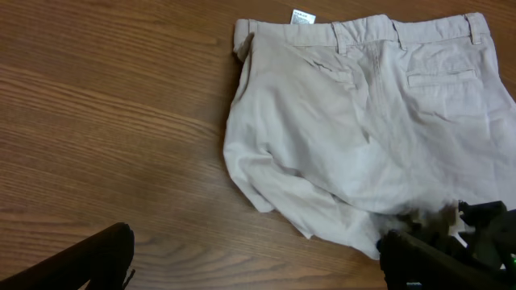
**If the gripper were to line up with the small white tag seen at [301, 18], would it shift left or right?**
right

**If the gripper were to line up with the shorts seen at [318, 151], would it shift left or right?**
right

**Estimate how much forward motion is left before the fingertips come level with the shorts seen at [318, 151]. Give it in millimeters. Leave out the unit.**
208

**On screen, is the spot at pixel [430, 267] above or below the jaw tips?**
below

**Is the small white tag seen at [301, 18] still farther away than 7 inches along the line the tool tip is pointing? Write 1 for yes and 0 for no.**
1

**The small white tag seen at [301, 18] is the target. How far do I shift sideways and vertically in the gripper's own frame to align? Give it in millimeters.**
right: 67, then up: 71

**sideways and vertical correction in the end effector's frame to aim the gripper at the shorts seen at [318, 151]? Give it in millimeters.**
right: 71, then down: 72

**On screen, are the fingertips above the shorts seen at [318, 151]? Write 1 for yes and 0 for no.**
0

